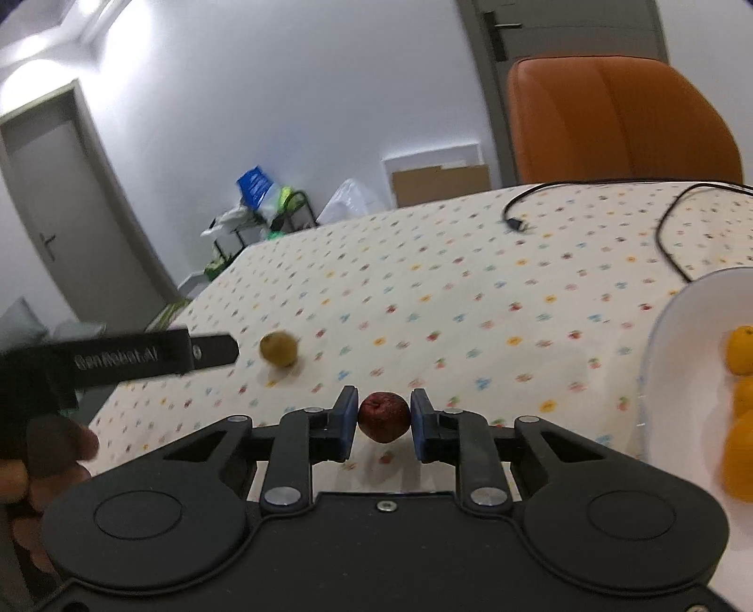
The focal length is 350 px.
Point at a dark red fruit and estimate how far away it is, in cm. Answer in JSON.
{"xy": [384, 417], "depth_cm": 12.0}
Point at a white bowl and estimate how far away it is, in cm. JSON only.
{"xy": [678, 339], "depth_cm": 12.1}
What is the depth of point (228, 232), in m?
1.847
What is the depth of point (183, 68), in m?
1.425
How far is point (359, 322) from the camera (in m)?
0.262
